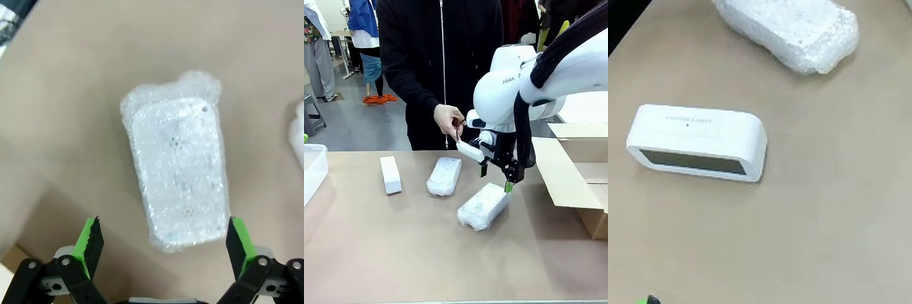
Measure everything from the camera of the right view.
The unwrapped clock near [695, 140] vs the spot at pixel [740, 50]: is the first one nearer the camera? yes
The spot at pixel [625, 78] vs the spot at pixel [814, 249]: is the first one nearer the camera? no
The bubble-wrapped clock near [785, 15]: less than 8 inches from camera? no
Tell me how far into the scene the spot at pixel [668, 291] sits, measured from the camera. Answer in inches. Just the number. 18.6
